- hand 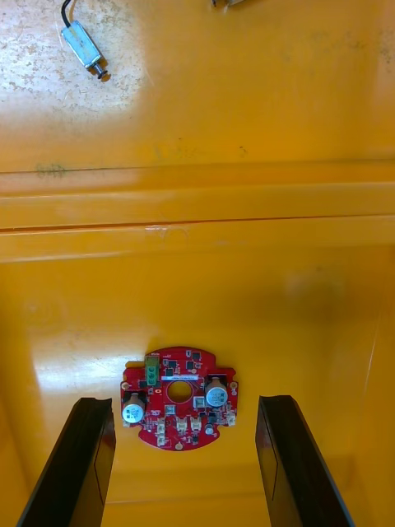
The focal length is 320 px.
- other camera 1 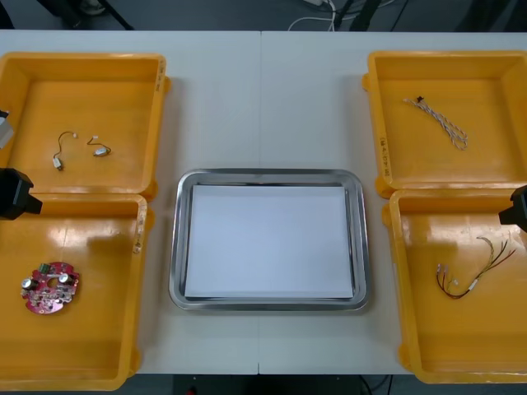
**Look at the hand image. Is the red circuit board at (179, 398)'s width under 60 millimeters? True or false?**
false

